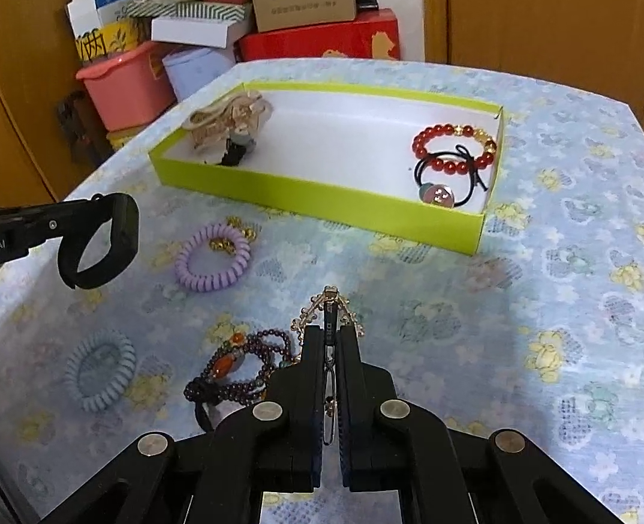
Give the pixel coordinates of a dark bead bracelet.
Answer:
(238, 373)

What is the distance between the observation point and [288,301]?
0.207m

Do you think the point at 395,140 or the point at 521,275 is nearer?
the point at 521,275

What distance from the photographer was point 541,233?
0.696ft

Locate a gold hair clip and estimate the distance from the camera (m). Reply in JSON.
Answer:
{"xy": [328, 307], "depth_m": 0.135}

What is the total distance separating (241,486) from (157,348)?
0.163 m

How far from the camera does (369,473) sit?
0.065m

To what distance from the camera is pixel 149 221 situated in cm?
27.8

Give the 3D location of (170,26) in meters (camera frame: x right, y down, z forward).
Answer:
(-0.358, -0.546, 0.682)

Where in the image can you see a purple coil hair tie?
[213,257]

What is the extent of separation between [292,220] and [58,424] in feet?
0.680

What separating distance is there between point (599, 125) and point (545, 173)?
0.143 metres

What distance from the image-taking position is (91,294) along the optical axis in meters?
0.232

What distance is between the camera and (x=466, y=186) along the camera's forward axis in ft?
0.816

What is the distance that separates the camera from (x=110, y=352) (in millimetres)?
198

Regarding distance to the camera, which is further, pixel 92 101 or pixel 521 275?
pixel 92 101

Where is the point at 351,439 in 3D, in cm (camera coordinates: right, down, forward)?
(0.6, 3.7, 7.2)

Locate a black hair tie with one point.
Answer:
[448, 178]

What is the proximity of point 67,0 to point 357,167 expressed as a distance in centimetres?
101.4

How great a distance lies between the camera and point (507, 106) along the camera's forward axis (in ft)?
1.081

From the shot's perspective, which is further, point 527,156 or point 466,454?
point 527,156

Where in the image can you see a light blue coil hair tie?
[101, 376]
